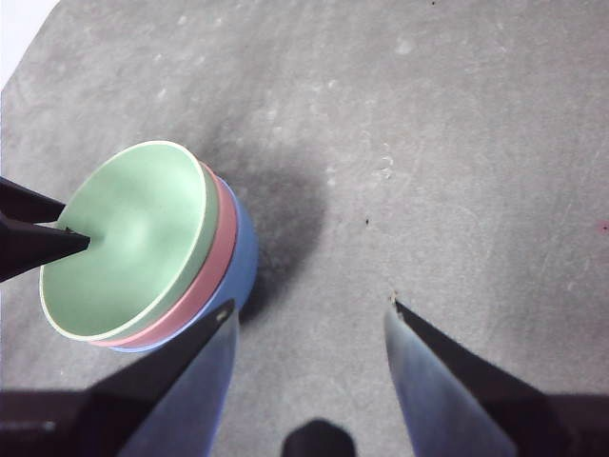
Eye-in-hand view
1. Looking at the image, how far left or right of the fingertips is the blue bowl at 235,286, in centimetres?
5.2 centimetres to the left.
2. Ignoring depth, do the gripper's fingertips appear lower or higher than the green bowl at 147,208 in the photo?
Lower.
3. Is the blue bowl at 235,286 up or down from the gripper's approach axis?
Down.
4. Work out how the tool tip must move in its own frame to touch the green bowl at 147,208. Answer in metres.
0.135 metres to the left; 0.042 metres down; 0.221 metres forward.
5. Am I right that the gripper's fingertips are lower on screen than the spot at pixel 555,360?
No.
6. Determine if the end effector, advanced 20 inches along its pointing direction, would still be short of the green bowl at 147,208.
No.
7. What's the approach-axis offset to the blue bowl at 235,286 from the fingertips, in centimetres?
Roughly 14.4 centimetres.
